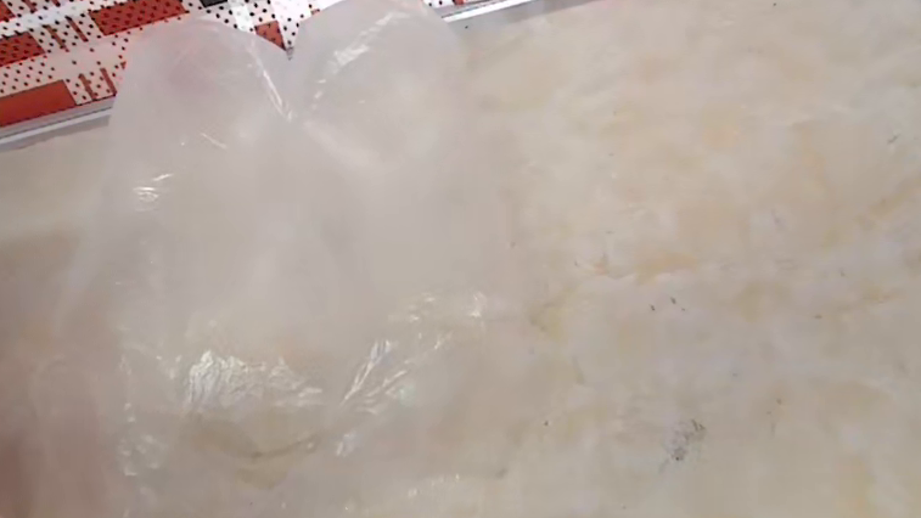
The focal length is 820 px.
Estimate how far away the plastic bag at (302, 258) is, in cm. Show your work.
Actual span ≈ 28.2 cm
Edges: (64, 289), (509, 232)
Span in pixels = sqrt((509 - 64)^2 + (289 - 232)^2) = 449 px
Depth = focal length * actual span / span in pixels = 820 * 28.2 / 449 = 51.5 cm
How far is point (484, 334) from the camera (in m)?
0.431
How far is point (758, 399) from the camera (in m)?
0.382
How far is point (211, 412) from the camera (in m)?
0.437
